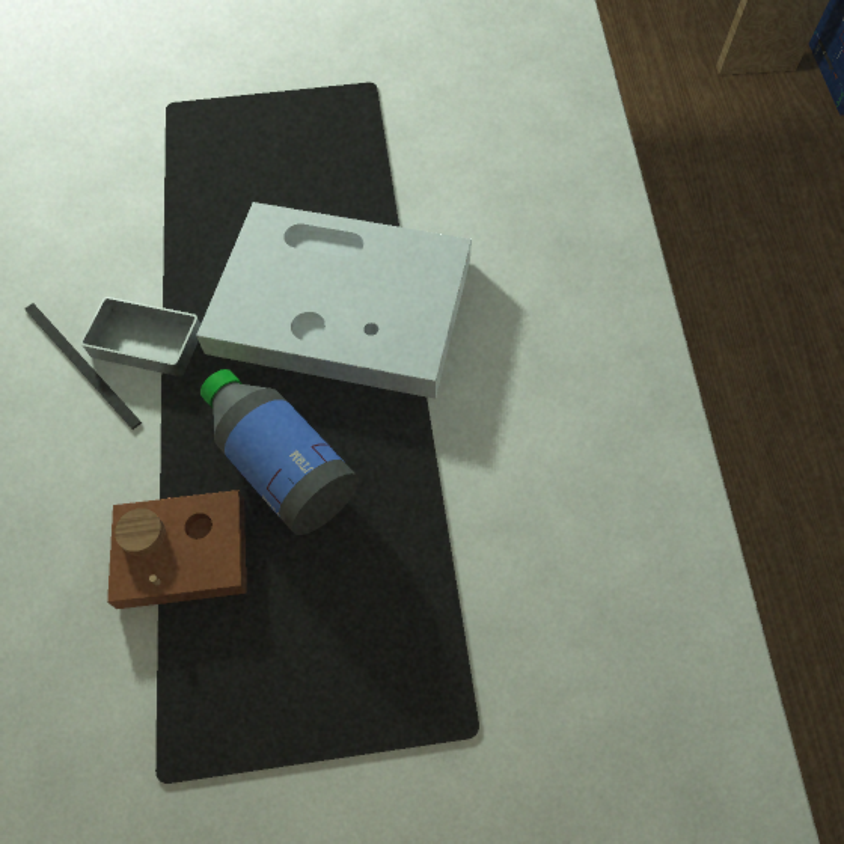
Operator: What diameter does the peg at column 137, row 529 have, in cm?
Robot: 3.2
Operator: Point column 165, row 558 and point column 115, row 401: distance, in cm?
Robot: 15.5
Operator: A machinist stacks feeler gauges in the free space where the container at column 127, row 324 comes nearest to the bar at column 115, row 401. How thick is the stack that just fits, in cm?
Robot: 0.5
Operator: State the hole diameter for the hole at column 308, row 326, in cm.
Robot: 2.8
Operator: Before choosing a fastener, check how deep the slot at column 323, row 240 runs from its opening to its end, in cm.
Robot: 0.7
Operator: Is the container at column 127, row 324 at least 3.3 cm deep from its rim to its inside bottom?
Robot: No.
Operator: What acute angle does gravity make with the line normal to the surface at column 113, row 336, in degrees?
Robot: 0
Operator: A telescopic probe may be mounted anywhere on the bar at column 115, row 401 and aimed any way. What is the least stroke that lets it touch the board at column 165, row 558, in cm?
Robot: 7.3
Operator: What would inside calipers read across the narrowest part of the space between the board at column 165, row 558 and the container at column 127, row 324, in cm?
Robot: 11.7
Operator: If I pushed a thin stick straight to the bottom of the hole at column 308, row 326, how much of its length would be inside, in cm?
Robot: 0.7
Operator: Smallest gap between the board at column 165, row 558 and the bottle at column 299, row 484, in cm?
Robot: 1.0
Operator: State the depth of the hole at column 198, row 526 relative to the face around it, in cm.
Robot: 1.1
